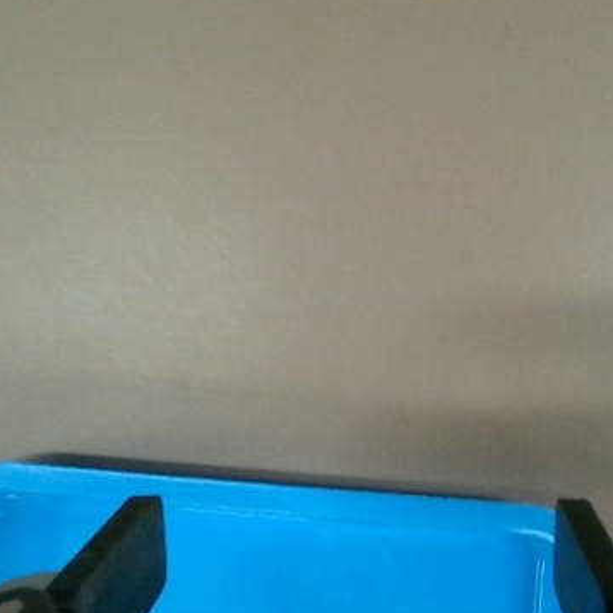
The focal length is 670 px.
fingertips to the tray at x=244, y=569 under 5.8 in? (Y/N) N
